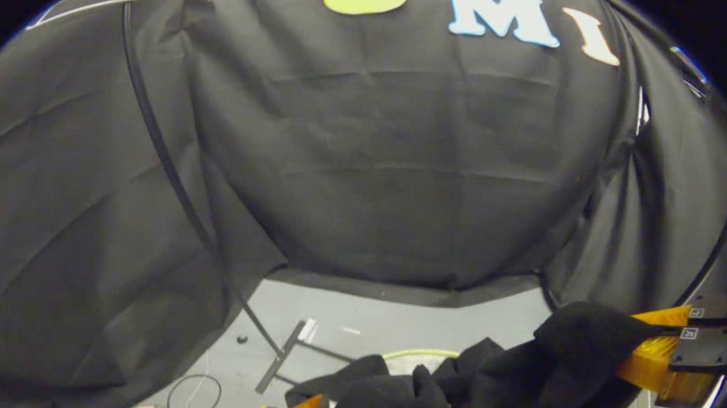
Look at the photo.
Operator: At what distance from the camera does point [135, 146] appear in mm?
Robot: 687
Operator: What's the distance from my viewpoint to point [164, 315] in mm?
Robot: 809
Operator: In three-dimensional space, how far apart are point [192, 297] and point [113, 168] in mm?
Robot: 637
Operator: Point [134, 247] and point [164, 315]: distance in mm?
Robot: 335
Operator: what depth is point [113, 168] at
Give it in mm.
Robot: 628
